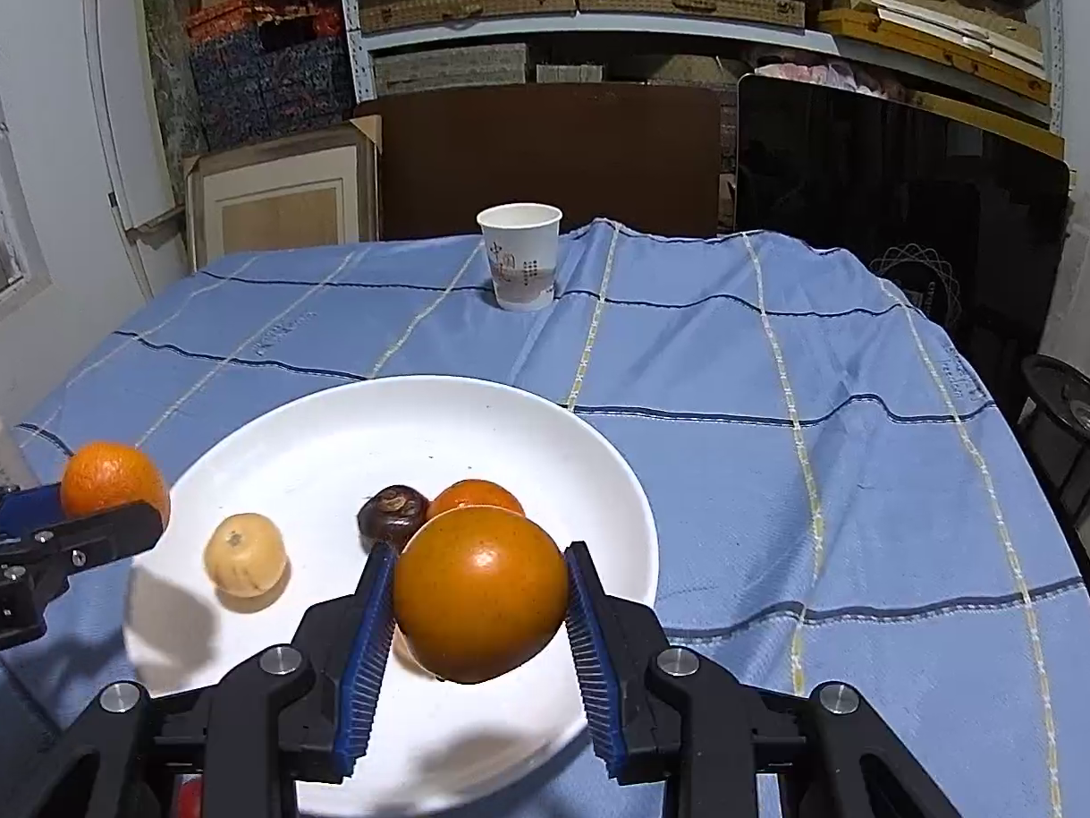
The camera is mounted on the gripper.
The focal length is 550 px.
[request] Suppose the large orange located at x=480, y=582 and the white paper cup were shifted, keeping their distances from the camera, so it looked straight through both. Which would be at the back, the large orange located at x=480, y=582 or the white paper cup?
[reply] the white paper cup
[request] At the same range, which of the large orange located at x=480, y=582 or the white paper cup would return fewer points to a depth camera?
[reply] the large orange
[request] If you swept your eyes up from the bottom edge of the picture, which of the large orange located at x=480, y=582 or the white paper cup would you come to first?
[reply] the large orange
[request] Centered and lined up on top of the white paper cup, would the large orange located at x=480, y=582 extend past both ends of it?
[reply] no
